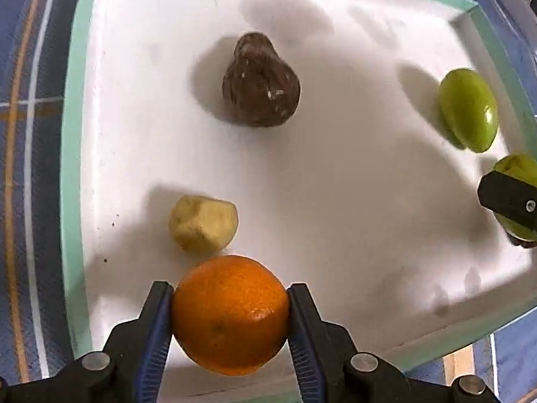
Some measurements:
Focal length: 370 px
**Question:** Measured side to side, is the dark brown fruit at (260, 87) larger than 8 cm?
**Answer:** no

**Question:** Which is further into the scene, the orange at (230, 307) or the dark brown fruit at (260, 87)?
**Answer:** the dark brown fruit

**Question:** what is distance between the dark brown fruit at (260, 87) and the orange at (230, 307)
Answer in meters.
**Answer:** 0.090 m

